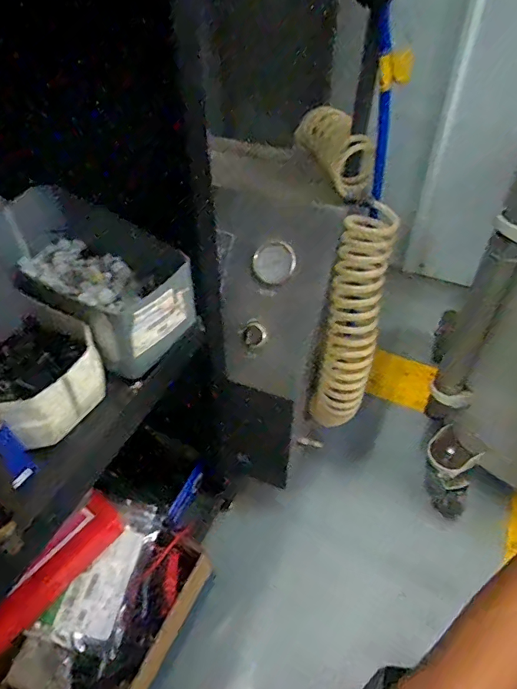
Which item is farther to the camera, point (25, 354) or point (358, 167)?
point (358, 167)

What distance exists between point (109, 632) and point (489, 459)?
25.34 inches

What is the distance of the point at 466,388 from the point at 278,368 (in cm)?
31.2

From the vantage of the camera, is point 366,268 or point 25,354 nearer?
point 25,354

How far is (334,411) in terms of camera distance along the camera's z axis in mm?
698

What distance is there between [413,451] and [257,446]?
299 mm

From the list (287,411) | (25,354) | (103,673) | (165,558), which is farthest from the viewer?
(287,411)

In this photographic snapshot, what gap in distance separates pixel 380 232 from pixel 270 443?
366 mm

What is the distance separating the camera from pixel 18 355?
1.301ft

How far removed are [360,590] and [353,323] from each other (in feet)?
1.433

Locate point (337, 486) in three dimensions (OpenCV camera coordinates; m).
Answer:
(0.137, 0.247, 0.809)

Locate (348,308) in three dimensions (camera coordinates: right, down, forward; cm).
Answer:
(12.1, -4.8, 61.9)

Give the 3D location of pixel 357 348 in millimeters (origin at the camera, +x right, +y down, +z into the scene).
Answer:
(136, 5, 638)

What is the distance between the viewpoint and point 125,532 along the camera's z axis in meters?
0.629

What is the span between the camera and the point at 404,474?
32.68 inches

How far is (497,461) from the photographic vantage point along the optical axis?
79.2cm

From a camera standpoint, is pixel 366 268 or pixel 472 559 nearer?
pixel 366 268

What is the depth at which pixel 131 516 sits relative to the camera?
2.103ft

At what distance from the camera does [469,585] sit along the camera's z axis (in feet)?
2.466

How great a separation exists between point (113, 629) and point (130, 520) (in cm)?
12.8

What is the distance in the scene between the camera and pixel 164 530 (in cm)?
64.9

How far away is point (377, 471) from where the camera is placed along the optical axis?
32.63 inches

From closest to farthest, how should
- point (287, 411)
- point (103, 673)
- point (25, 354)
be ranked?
point (25, 354) < point (103, 673) < point (287, 411)
